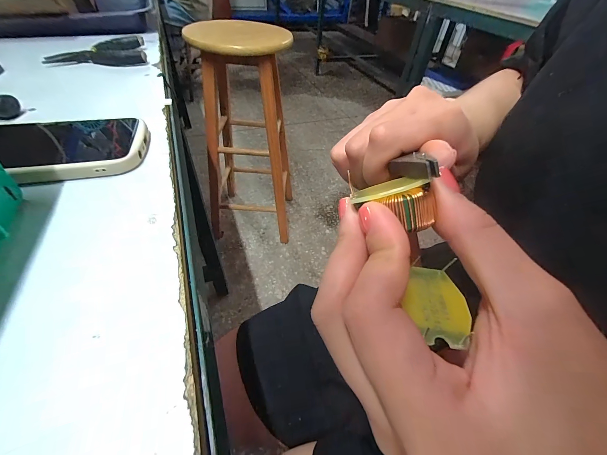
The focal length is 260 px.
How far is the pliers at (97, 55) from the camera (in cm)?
38.3
